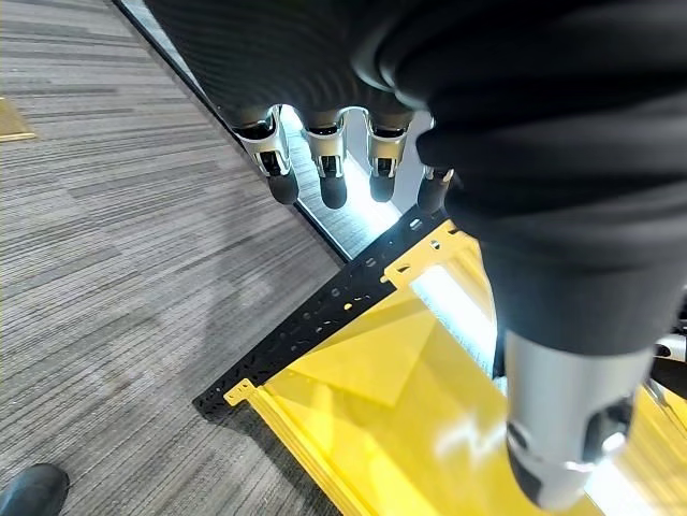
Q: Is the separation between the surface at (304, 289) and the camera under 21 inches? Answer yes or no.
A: no
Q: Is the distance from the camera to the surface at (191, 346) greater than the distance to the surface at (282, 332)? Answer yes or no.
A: yes
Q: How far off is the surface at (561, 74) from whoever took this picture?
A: I'd say 1.7 inches.
